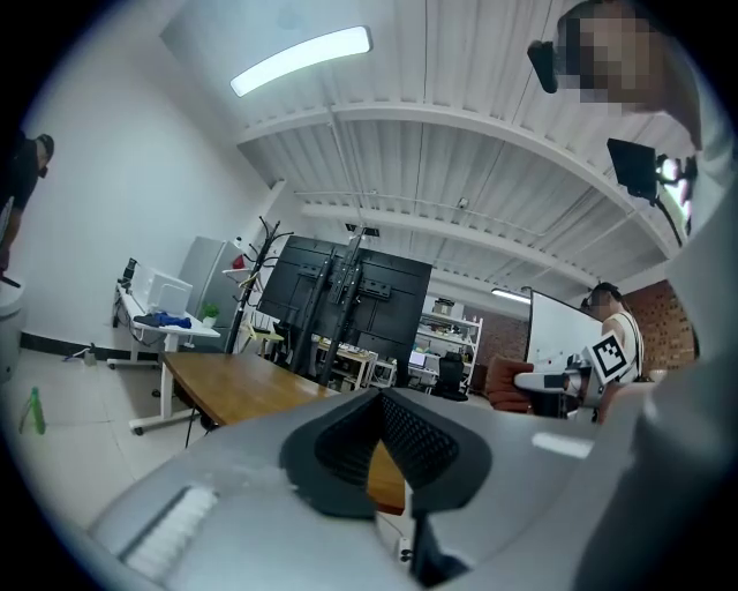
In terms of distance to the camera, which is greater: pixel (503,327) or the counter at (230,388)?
pixel (503,327)
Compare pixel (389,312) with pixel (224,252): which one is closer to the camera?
pixel (389,312)
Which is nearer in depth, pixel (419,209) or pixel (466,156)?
pixel (466,156)
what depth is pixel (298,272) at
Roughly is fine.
about 1.2 m
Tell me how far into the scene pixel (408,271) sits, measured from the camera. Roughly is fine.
about 1.2 m
